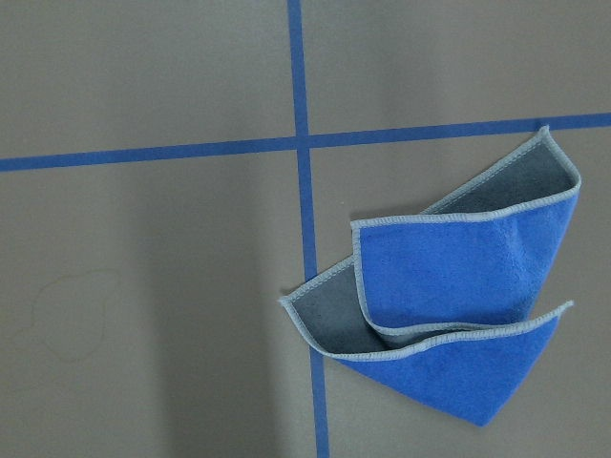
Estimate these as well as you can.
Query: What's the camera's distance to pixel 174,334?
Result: approximately 35.1cm
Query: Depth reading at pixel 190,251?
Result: approximately 34.8cm
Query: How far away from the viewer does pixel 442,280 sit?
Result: approximately 33.0cm
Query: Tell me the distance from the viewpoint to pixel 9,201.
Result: approximately 35.4cm
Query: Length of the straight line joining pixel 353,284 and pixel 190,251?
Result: approximately 13.0cm
